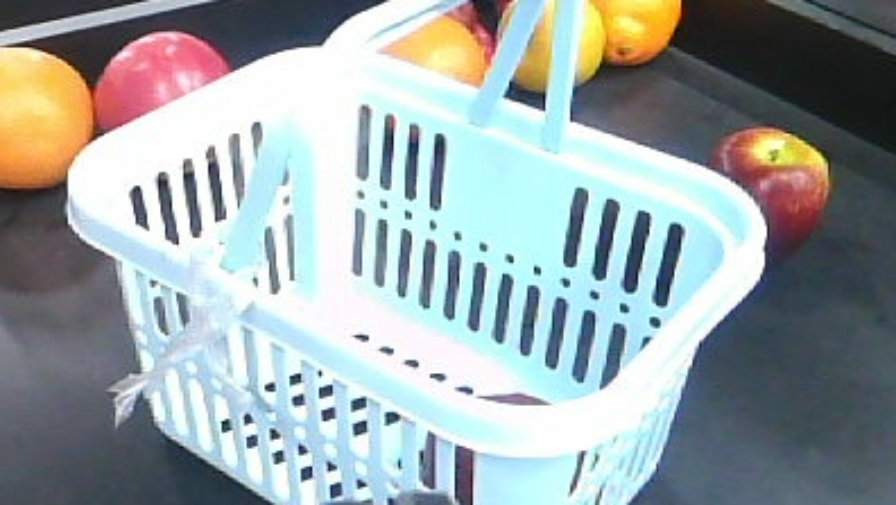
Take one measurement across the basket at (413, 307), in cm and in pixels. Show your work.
Real size ≈ 25.4 cm
Endpoints: (203, 457), (641, 147)
Size in pixels = √((641 - 203)² + (457 - 147)²) = 537 px
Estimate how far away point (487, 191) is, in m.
0.568
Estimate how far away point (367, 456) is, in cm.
46.3
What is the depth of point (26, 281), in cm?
68.2
